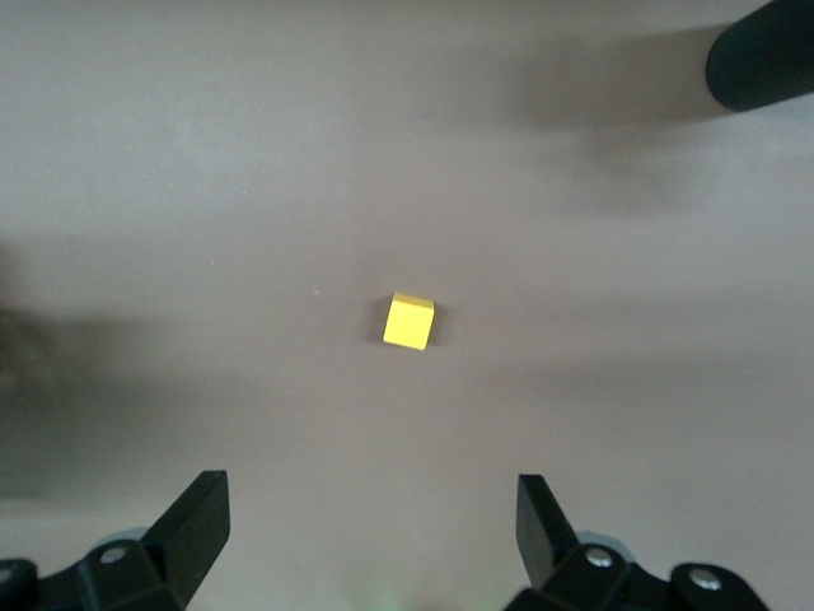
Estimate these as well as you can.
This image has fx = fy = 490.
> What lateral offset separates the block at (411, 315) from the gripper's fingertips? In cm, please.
1.6cm to the right
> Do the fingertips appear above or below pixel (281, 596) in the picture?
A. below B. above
B
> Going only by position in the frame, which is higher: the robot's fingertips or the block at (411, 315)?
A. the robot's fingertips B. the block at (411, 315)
B
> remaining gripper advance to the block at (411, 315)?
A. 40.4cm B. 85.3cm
A
